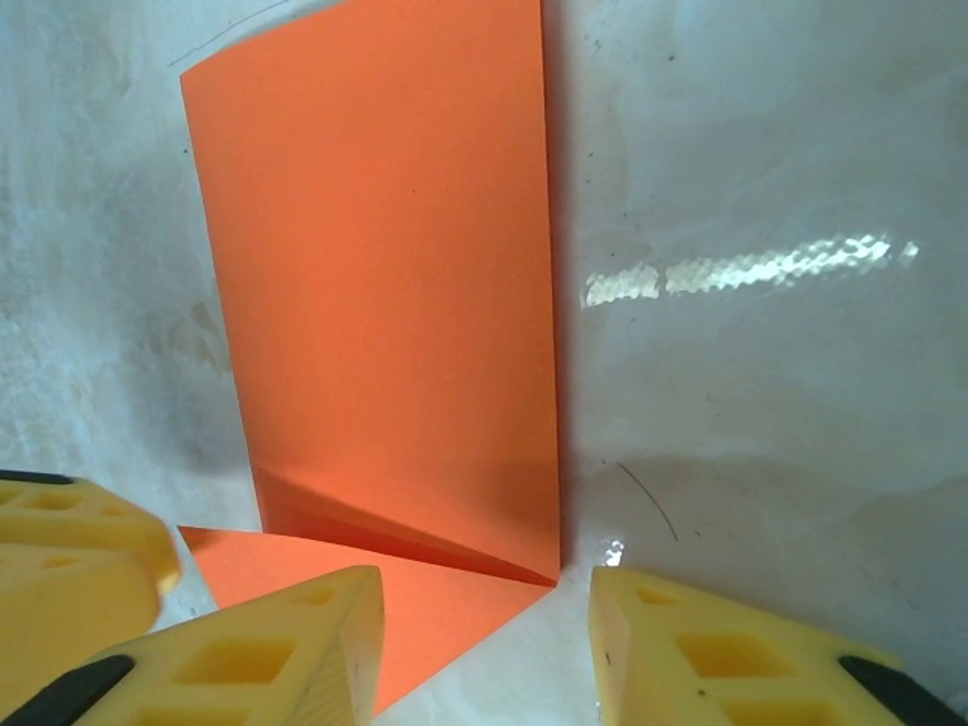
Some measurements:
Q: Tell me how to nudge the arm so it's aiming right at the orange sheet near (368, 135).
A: 2.1 cm left, then 6.4 cm up
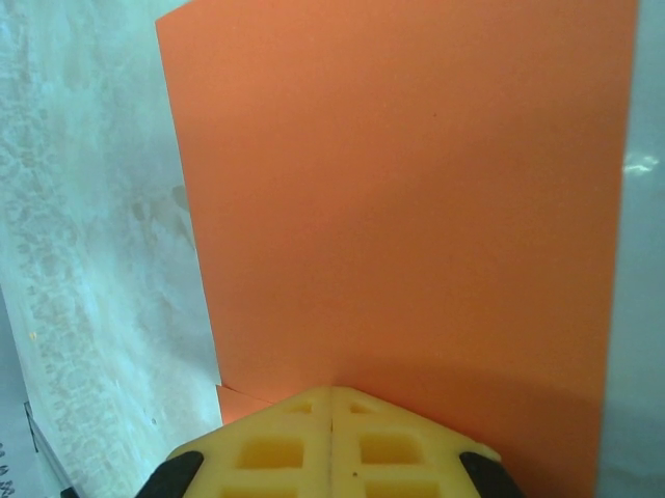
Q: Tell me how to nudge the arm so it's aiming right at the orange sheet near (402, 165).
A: 1.1 cm right, then 5.6 cm up
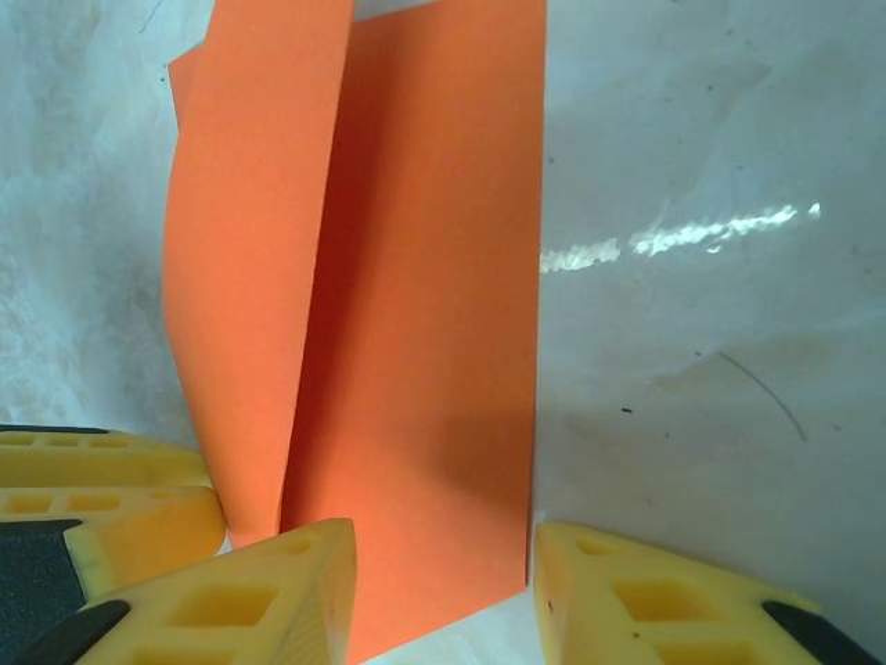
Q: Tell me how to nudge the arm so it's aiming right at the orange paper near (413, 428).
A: 0.6 cm left, then 1.2 cm up
